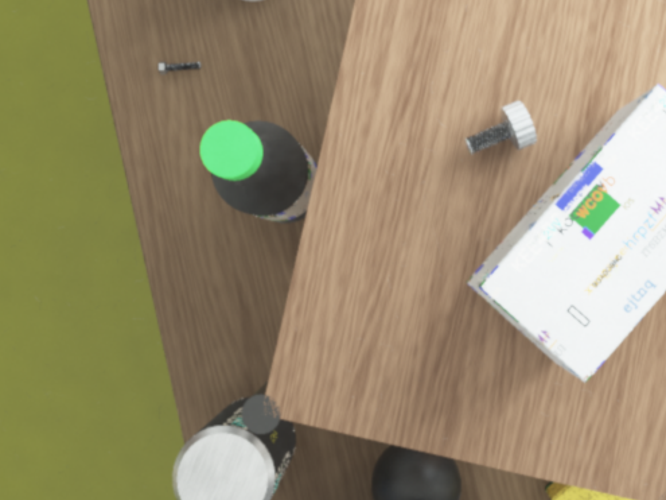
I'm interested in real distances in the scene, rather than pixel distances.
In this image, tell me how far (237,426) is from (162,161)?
0.770 ft

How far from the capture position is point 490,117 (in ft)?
1.47

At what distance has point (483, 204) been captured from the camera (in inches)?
17.58

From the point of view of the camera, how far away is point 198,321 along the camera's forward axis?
0.68 metres

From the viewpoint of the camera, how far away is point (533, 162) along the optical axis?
1.459 ft

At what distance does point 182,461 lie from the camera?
559 millimetres

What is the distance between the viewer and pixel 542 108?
17.50 inches

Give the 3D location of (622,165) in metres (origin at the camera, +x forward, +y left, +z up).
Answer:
(0.371, -0.129, 0.038)

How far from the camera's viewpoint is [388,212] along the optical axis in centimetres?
45.0

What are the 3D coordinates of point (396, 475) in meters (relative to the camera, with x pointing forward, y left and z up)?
(0.610, -0.045, -0.158)

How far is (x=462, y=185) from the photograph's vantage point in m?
0.45
